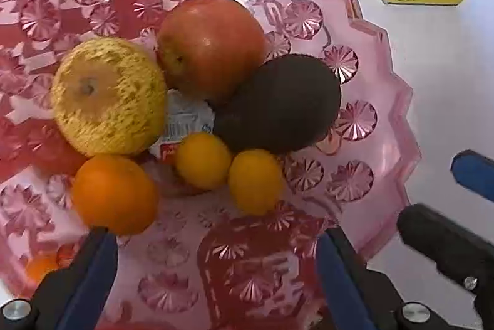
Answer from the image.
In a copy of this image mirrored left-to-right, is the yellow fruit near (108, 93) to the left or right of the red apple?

right

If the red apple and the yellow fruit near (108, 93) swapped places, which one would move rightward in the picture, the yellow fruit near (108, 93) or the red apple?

the yellow fruit

